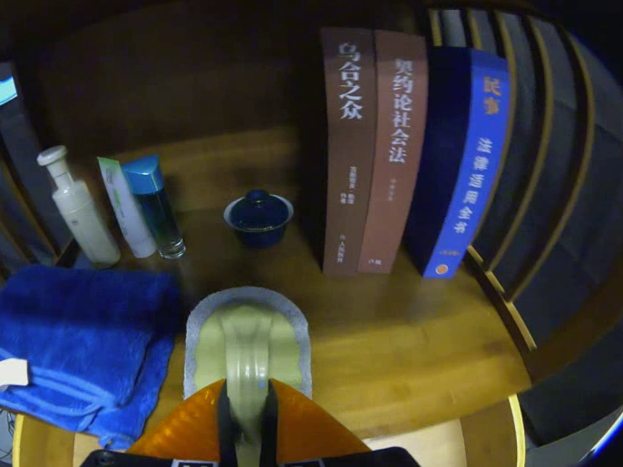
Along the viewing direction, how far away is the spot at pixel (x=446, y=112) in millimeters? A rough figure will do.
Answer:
Looks like 216 millimeters.
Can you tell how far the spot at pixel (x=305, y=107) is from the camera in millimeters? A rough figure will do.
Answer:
Its depth is about 339 millimeters.
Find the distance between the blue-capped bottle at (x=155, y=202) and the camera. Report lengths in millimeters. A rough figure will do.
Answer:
Around 267 millimeters.
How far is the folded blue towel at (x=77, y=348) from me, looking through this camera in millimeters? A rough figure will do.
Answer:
Its depth is about 149 millimeters.
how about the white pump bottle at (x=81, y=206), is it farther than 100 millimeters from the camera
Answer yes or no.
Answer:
yes
